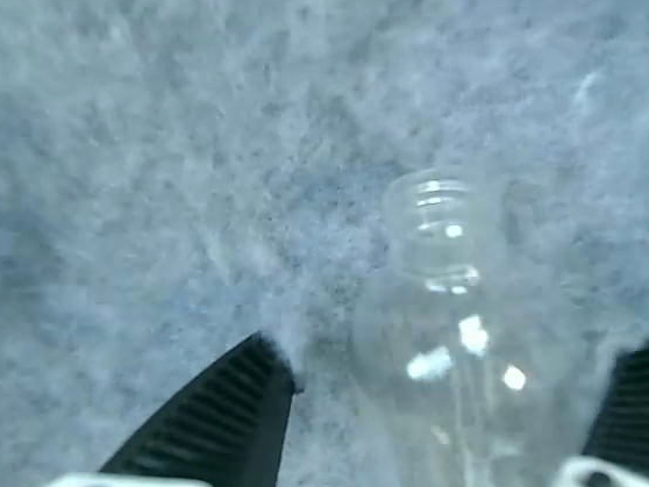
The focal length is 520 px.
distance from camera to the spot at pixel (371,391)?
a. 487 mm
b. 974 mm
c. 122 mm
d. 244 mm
c.
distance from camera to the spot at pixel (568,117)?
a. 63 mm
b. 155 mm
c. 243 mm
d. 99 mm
d.
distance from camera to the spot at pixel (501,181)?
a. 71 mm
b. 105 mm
b.
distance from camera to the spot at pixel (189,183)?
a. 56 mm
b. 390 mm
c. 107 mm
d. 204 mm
c.
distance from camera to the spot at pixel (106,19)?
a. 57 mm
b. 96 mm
b.
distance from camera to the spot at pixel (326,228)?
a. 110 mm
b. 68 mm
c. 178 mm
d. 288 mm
a.
